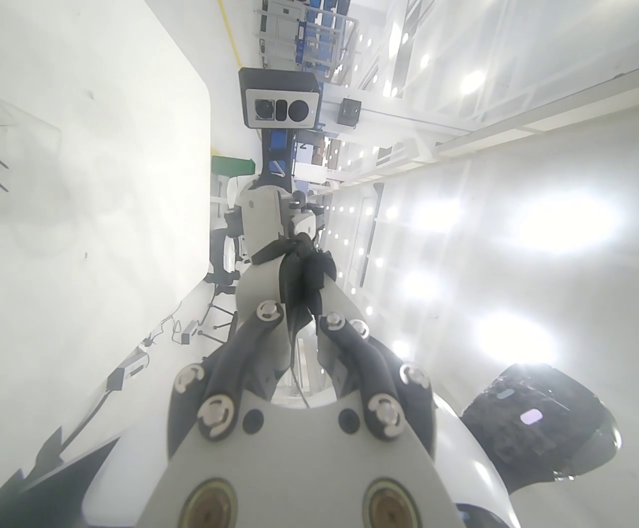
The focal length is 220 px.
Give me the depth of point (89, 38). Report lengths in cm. 27.9 cm
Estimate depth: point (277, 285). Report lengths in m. 0.118 m
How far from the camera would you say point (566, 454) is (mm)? 381 mm
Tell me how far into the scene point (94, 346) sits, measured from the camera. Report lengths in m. 0.337 m
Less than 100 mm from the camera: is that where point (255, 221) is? no
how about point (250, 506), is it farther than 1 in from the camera yes
